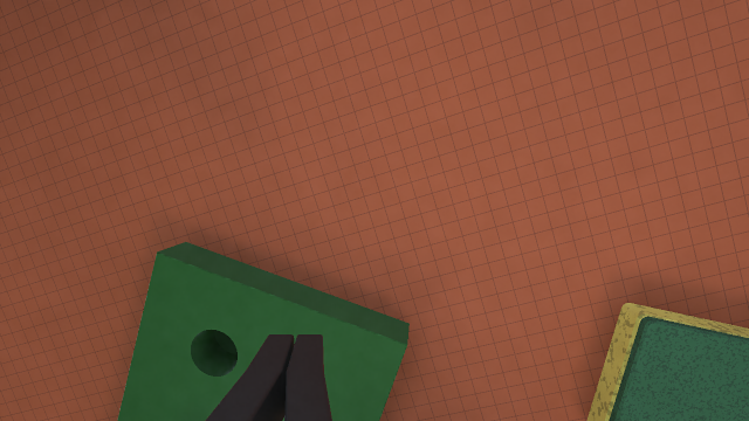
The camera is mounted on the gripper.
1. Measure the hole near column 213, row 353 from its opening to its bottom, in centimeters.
2.4
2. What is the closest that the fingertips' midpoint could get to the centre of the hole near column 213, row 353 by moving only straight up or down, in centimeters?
8.1
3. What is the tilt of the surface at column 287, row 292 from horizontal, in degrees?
90
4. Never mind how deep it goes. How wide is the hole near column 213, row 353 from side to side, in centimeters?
2.6
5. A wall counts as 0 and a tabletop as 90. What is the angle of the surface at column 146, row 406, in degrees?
90
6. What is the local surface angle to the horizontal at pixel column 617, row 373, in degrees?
88
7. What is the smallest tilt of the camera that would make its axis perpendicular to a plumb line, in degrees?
79
